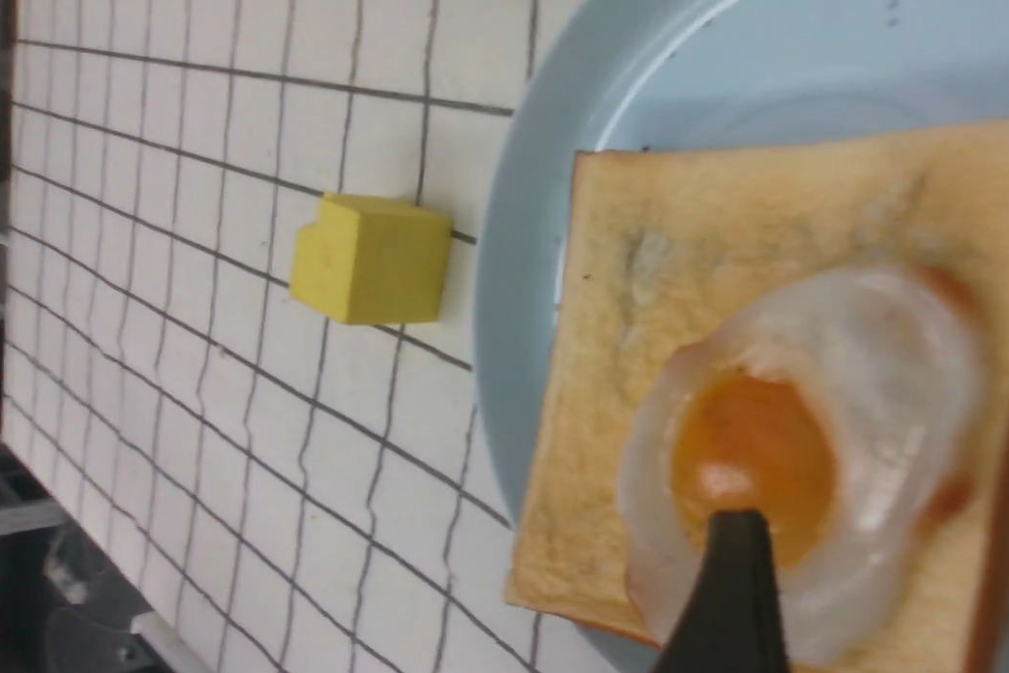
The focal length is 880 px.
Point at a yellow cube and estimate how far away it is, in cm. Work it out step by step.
Location: (376, 243)
Edges: (295, 249), (444, 274)
Size in pixels = √((444 − 295)² + (274 − 249)²) = 151 px
Physical size ≈ 4.8 cm
Distance = focal length × physical size / size in pixels = 880 × 4.8 / 151 = 28.0 cm
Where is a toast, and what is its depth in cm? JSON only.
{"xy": [703, 226], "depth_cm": 19.7}
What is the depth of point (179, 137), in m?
0.419
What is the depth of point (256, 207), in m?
0.374
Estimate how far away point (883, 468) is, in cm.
16.2
